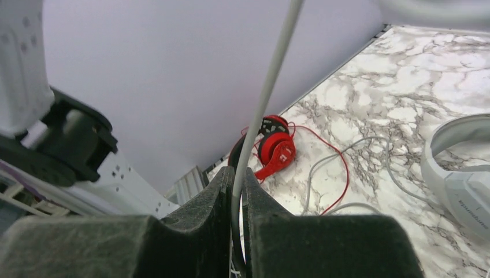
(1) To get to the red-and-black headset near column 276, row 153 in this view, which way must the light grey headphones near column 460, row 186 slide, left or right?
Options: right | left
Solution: left
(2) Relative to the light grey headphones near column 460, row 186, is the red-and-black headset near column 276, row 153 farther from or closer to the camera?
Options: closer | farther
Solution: farther
